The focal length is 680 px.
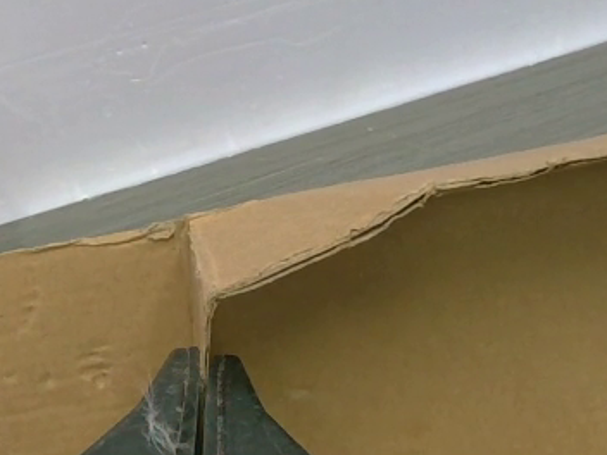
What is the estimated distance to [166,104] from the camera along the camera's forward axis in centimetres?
48.3

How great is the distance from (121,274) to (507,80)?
17.49 inches

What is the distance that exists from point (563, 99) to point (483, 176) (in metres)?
0.39

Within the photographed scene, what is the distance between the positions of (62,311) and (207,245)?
1.96 inches

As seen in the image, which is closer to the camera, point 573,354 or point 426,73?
point 573,354

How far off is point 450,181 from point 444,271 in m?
0.04

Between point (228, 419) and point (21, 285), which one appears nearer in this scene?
point (228, 419)

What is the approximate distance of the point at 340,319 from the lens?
0.623 ft

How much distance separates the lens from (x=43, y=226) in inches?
17.39

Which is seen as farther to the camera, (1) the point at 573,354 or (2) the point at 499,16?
(2) the point at 499,16

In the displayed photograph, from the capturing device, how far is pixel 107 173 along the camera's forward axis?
48.4 centimetres

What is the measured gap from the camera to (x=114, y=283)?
17.4 centimetres

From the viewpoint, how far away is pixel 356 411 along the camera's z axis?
7.69 inches

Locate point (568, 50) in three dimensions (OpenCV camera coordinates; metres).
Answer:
(0.210, -0.141, 0.593)

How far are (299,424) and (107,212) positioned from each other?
0.981 feet

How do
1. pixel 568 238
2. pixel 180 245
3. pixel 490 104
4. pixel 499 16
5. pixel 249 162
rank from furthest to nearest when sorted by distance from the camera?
pixel 499 16 → pixel 490 104 → pixel 249 162 → pixel 568 238 → pixel 180 245

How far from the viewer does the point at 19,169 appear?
18.08 inches

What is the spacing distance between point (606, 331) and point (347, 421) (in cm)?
8.5

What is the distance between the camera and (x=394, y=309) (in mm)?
195

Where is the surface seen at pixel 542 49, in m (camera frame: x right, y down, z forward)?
(0.189, -0.142, 0.589)

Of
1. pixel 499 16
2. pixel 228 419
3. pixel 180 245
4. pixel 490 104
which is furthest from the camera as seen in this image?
pixel 499 16

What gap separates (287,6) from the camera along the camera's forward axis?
48.5cm

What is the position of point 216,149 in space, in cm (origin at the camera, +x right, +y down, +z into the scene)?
(-6.5, -5.8, 50.5)
